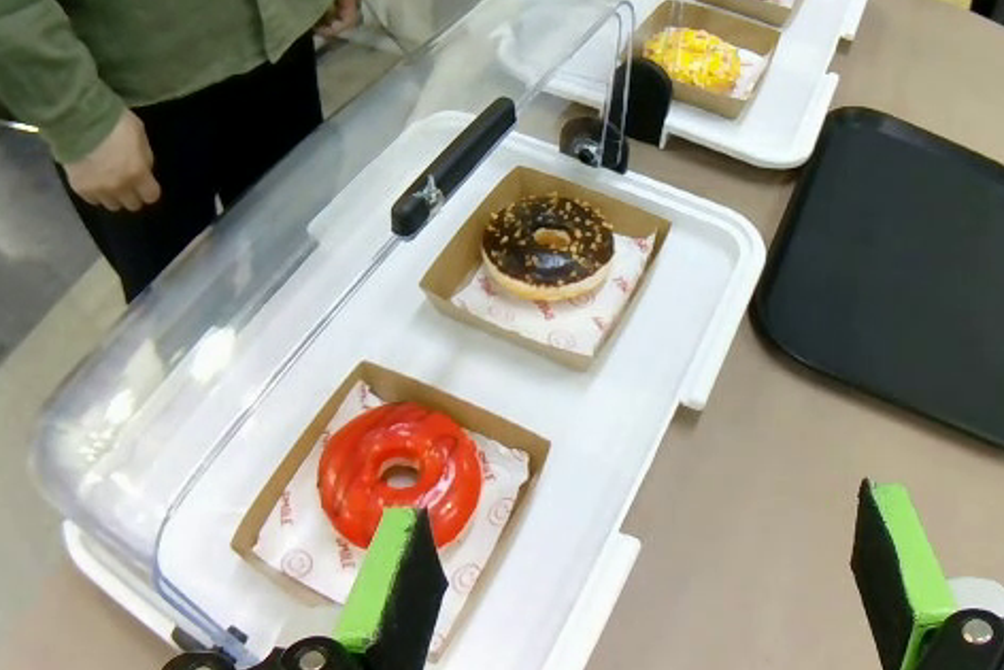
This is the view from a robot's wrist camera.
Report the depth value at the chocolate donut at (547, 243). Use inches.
21.3 inches
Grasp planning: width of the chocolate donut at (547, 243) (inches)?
3.6 inches
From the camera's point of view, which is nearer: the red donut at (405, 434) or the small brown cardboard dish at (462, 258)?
The red donut
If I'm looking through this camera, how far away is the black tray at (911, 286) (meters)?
0.589 meters
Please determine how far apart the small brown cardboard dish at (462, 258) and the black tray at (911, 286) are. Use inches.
14.0 inches
